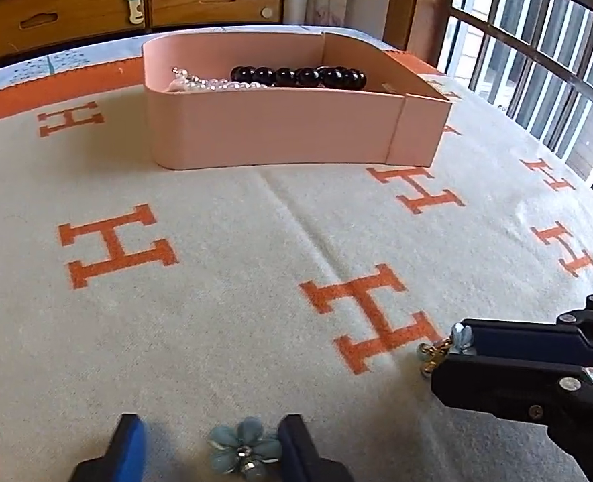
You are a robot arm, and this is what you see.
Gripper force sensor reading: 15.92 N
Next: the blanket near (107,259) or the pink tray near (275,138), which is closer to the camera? The blanket.
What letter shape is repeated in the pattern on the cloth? The letter H
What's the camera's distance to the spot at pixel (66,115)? 26.2 centimeters.
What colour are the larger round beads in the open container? Black
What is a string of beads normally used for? It is normally worn as jewellery.
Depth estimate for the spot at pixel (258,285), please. 16.7 centimeters.
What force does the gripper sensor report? 15.92 N
